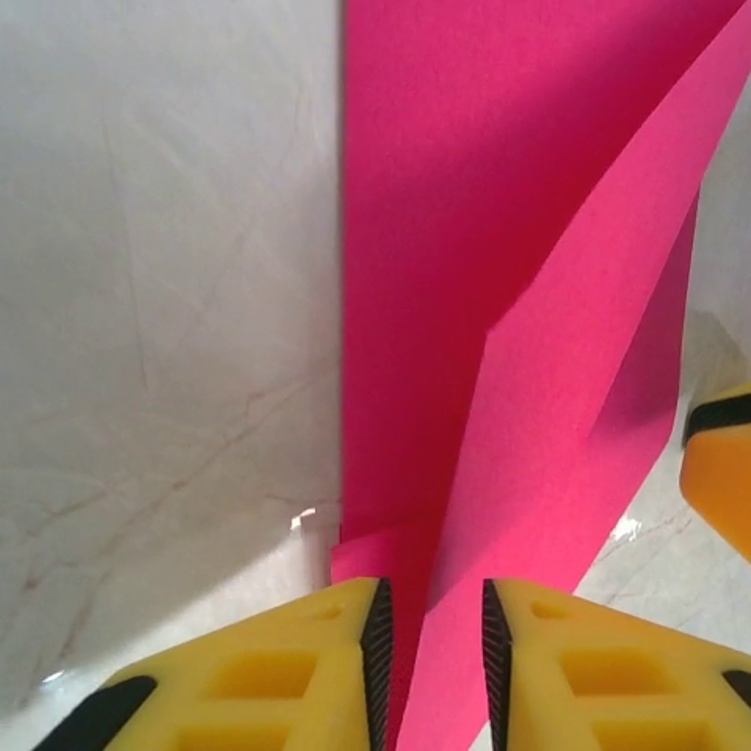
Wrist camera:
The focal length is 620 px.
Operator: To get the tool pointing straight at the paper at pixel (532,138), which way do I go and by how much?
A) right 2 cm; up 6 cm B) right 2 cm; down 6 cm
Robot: A
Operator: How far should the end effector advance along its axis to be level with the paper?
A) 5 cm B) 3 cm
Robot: A
